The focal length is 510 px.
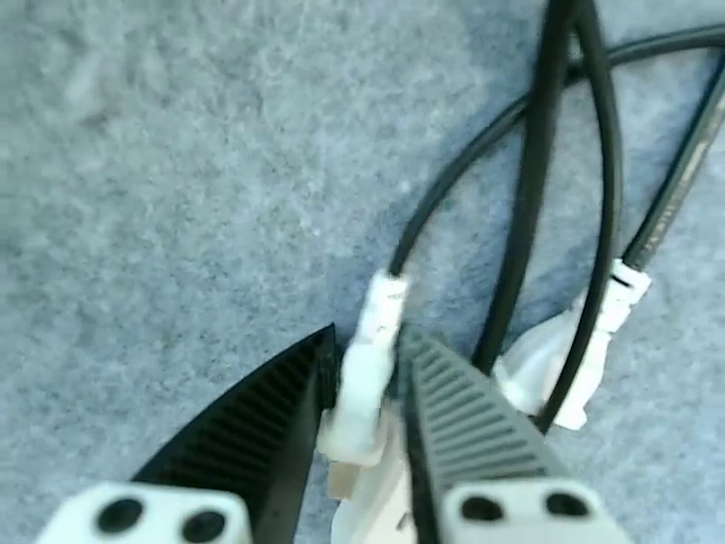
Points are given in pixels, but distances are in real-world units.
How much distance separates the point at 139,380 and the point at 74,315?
0.021 metres

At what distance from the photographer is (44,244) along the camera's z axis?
0.349ft

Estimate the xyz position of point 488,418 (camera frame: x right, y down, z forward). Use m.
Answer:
(0.023, 0.027, 0.094)

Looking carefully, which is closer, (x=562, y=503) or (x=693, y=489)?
(x=562, y=503)

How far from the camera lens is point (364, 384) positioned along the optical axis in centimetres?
11.3

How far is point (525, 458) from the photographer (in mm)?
84

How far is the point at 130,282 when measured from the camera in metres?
0.111

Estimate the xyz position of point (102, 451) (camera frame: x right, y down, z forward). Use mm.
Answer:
(-67, 46, 132)

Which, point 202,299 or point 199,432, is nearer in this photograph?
point 199,432

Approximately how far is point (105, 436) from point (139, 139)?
3.06 inches

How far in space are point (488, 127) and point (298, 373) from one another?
0.203 feet

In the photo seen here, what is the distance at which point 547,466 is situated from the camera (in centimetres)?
8.2

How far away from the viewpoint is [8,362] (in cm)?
12.0

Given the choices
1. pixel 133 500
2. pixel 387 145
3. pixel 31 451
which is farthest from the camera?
pixel 31 451

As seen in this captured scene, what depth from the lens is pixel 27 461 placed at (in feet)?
0.439

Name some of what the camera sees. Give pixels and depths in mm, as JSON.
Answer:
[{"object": "small white plug", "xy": [381, 306], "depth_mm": 110}]

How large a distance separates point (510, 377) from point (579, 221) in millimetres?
38

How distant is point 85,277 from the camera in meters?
0.110
